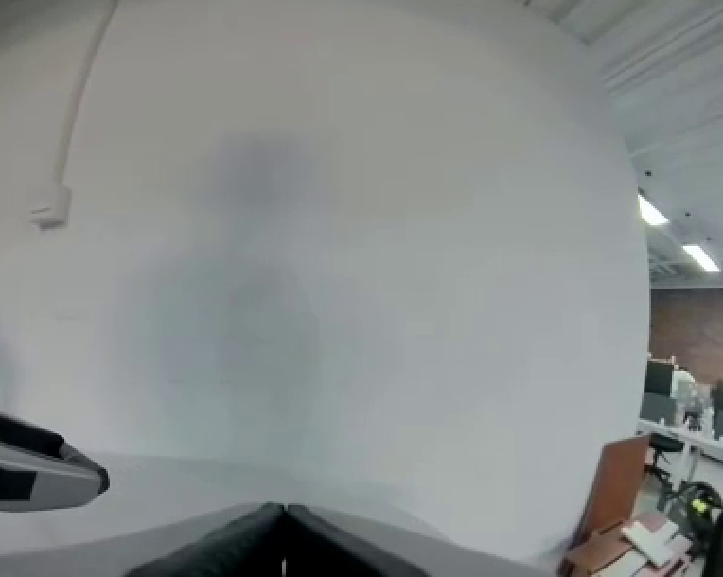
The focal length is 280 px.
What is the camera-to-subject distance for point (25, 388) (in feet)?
1.139

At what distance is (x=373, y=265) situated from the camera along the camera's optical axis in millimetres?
634

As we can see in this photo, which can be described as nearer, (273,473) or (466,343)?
(273,473)

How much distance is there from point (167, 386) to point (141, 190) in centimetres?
43.9

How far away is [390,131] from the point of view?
70.0cm

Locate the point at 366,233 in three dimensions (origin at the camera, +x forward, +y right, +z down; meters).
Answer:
(0.640, 0.011, -0.118)

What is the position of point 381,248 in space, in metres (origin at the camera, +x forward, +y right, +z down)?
(0.645, 0.043, -0.086)

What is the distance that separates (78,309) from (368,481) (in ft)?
2.540

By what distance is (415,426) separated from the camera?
2.007 feet

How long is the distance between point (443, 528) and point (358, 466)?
0.342 m

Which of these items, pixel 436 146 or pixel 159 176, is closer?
pixel 159 176

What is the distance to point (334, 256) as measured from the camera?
2.005 ft

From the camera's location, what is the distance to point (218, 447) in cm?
47.5

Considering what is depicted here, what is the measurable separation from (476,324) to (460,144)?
1.513 ft

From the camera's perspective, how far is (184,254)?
0.522 metres

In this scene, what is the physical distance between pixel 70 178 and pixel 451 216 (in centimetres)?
90.3

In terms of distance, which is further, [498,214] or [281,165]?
[498,214]

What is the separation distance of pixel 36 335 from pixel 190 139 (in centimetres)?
57.9

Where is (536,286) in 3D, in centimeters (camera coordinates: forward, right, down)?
(77.2, 47.8, -2.4)

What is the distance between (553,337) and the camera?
775 millimetres

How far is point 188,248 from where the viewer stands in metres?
0.525

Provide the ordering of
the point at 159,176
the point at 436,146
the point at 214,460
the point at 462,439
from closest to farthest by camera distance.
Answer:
the point at 214,460 → the point at 159,176 → the point at 462,439 → the point at 436,146

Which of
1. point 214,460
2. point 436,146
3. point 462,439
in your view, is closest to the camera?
point 214,460
